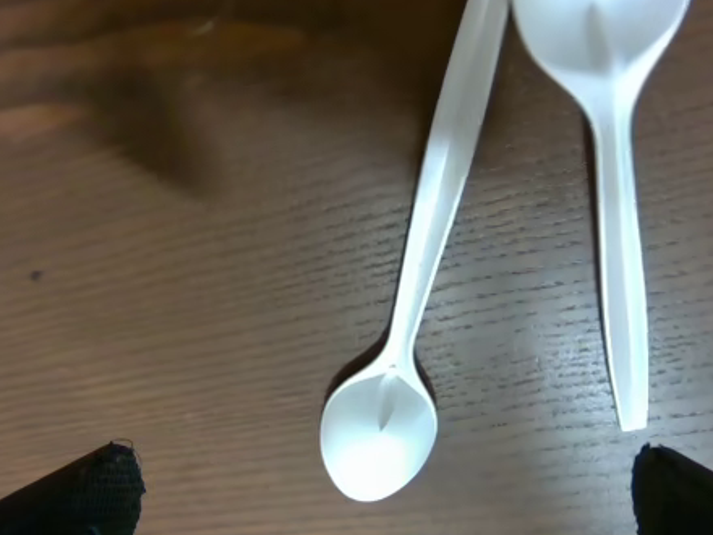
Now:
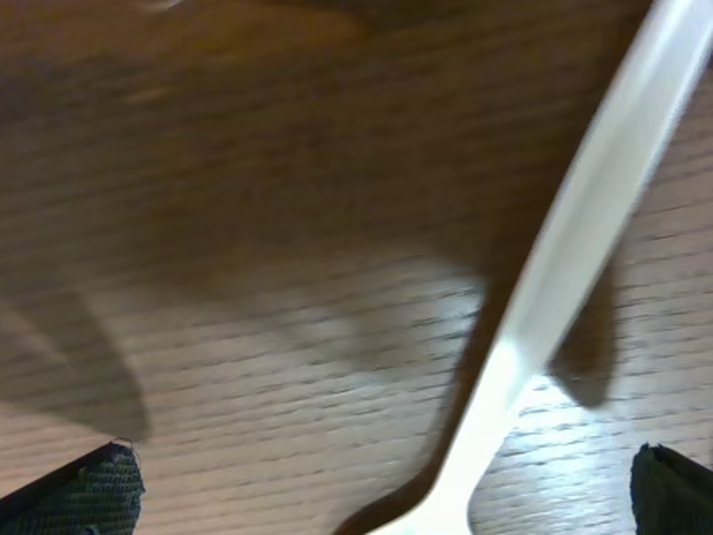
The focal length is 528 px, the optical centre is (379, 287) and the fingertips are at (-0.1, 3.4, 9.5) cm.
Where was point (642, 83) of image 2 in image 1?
[470, 51]
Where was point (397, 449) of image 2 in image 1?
[363, 314]
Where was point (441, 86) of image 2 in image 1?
[358, 61]
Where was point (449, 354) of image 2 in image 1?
[387, 239]
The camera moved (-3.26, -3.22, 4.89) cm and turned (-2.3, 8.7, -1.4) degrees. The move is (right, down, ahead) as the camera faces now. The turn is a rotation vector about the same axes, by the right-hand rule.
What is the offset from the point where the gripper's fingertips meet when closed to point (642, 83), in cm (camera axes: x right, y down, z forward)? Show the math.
In image 1: (470, 51)
Lens distortion: small
Corrected for the turn = (470, 51) rotated by (2.3, -8.7, 1.4) degrees = (396, 30)
Disparity in x = 396 − 642 = -246 px
Pixels from centre = 396 − 379 = 17 px
Depth = (focal length × move right − pixels from centre × move ahead) ÷ disparity = (528 × (-3.26) − 17 × 4.89) ÷ (-246) = (-1721.28 − 83.13) ÷ (-246) = -1804.41 ÷ (-246) = 7.3 cm
Right of the camera = (x − centre x) × depth ÷ focal length = (642 − 379) × 7.3 ÷ 528 = 3.6 cm
Down from the camera = (y − centre y) × depth ÷ focal length = (83 − 287) × 7.3 ÷ 528 = -2.8 cm
From the fingertips = (right, down, depth) − fingertips = (3.6, -2.8, 7.3) − (-0.1, 3.4, 9.5) = (3.7, -6.2, -2.2) cm
Would closing now pinch that exact spot? no
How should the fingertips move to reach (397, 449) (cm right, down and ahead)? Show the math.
In image 1: (363, 314)
Lens distortion: small
Corrected for the turn = (363, 314) rotated by (2.3, -8.7, 1.4) degrees = (281, 292)
Disparity in y = 292 − 449 = -157 px
Pixels from centre = 292 − 287 = 5 px
Depth = (focal length × move down − pixels from centre × move ahead) ÷ disparity = (528 × (-3.22) − 5 × 4.89) ÷ (-157) = (-1700.16 − 24.45) ÷ (-157) = -1724.61 ÷ (-157) = 11.0 cm
Right of the camera = (x − centre x) × depth ÷ focal length = (397 − 379) × 11.0 ÷ 528 = 0.4 cm
Down from the camera = (y − centre y) × depth ÷ focal length = (449 − 287) × 11.0 ÷ 528 = 3.4 cm
From the fingertips = (right, down, depth) − fingertips = (0.4, 3.4, 11.0) − (-0.1, 3.4, 9.5) = (0.5, 0.0, 1.5) cm
Would closing now pinch that exact spot? maybe
